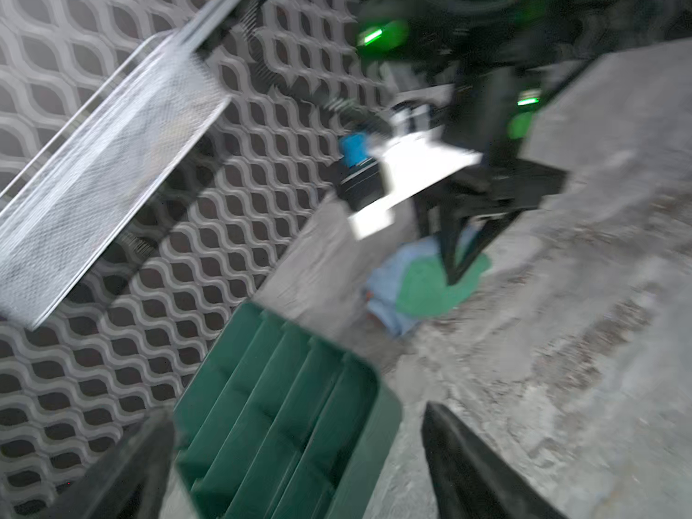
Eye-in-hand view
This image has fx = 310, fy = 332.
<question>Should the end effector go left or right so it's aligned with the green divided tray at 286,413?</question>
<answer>Left.</answer>
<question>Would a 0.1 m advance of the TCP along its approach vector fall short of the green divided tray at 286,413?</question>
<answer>Yes.</answer>
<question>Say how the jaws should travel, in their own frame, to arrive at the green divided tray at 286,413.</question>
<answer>Left 0.014 m, then down 0.286 m, then forward 0.221 m.</answer>
